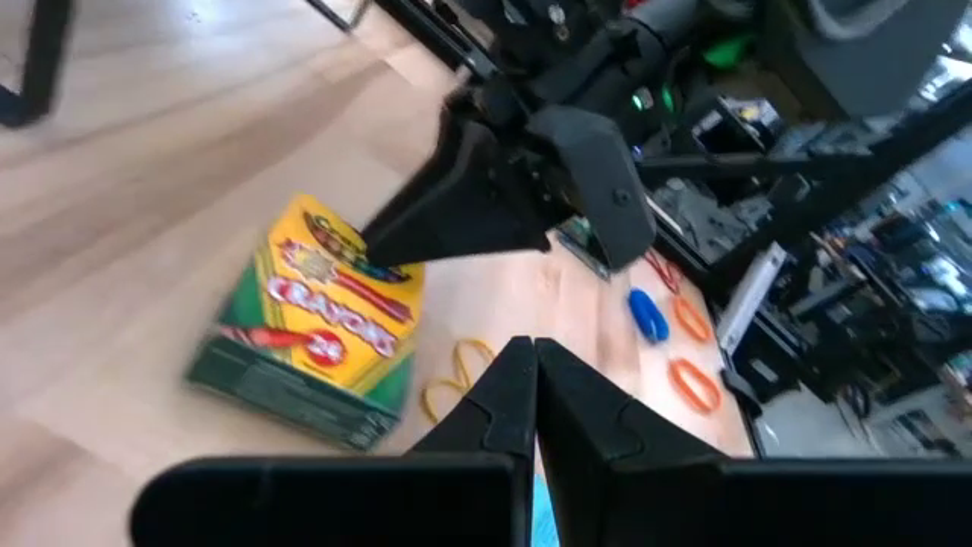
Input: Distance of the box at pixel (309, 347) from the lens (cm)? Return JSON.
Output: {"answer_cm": 17.7}
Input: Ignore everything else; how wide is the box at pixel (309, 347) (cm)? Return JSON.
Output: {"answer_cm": 7.4}
